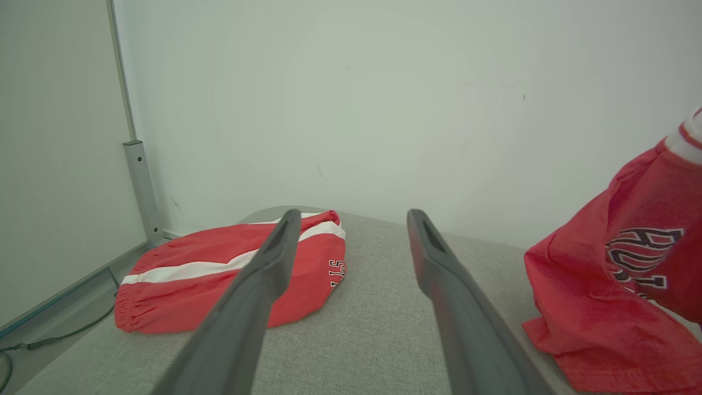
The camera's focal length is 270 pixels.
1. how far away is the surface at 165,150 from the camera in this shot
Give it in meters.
0.712 meters
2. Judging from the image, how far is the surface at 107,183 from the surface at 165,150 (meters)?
0.154 meters
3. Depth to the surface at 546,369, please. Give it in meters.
0.217 meters
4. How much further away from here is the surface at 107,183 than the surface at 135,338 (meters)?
0.400 meters
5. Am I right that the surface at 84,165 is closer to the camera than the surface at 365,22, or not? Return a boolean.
False
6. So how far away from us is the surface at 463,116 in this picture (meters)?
0.513 meters
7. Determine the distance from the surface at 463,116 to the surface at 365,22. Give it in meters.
0.257 meters
